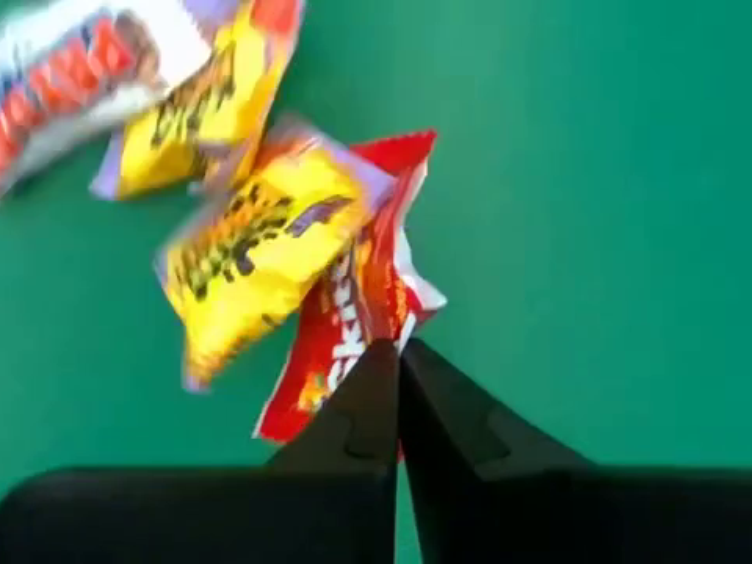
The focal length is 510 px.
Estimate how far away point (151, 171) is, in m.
0.168
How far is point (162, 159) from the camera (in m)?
0.165
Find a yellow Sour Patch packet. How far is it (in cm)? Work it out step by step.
Position in the image: (243, 260)
Endpoints: (185, 325), (349, 150)
Apparent size = sqrt((349 - 185)^2 + (325 - 150)^2) = 240 px
Real size: about 6.6 cm
Distance = focal length * real size / apparent size = 510 * 6.6 / 240 = 14.0 cm
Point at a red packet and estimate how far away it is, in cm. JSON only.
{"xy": [372, 300], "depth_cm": 11.7}
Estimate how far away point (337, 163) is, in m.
0.134
